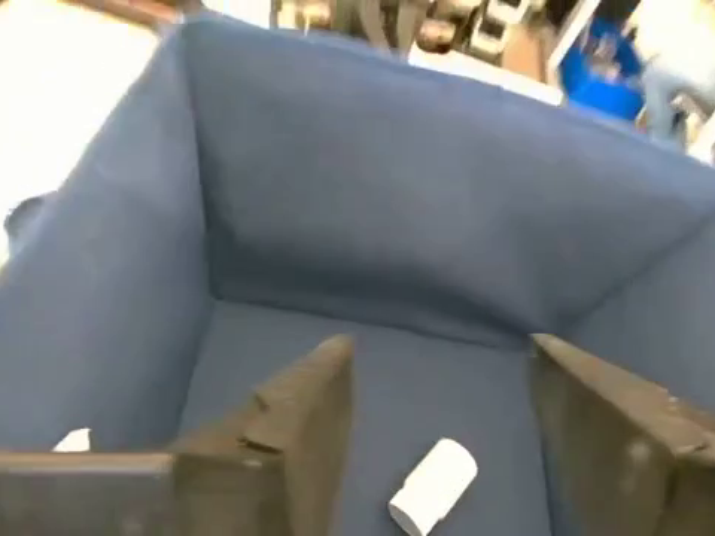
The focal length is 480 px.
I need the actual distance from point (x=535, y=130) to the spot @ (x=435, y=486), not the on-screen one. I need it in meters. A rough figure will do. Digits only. 0.28
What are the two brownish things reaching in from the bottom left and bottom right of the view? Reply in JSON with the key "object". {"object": "gripper fingers"}
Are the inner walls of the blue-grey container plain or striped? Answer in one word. Plain
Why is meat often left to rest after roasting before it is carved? To keep its juices in
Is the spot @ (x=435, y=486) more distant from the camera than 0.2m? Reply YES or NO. YES
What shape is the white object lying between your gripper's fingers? It is roughly cylindrical.
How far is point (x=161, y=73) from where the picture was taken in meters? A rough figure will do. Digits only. 0.26
